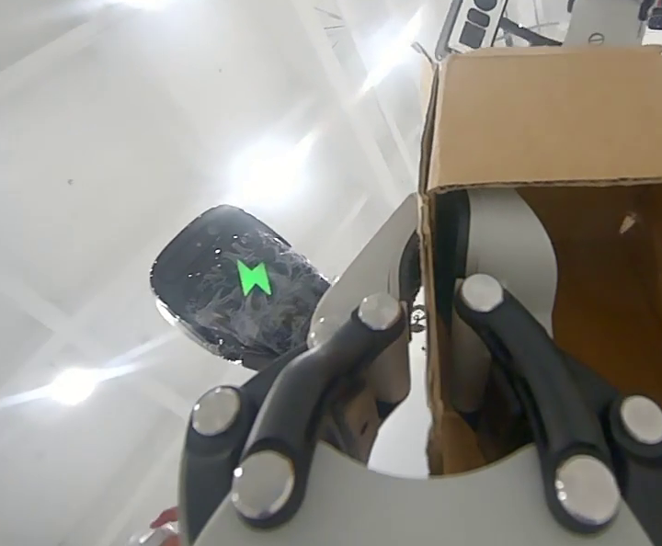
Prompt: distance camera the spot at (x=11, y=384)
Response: I'd estimate 350.7 centimetres.

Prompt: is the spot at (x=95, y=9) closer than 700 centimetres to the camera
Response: yep

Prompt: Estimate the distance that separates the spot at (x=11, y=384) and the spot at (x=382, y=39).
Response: About 410.3 centimetres apart.

